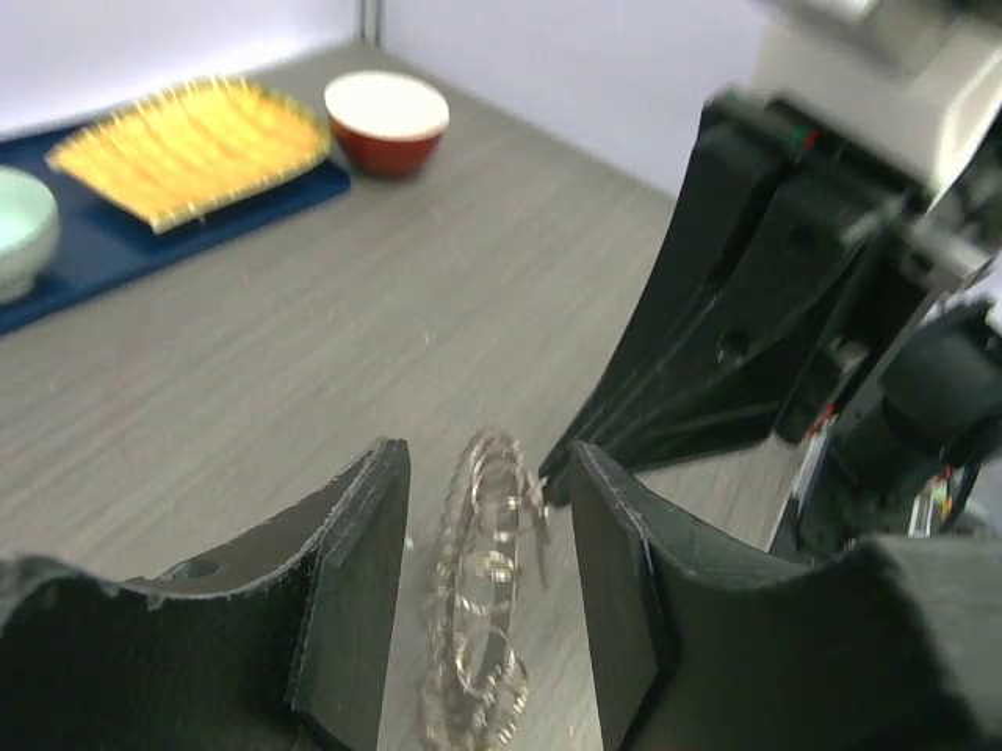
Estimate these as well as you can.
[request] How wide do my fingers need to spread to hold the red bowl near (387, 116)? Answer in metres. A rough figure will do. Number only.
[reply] 0.11
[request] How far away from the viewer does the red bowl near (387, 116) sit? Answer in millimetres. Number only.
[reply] 616
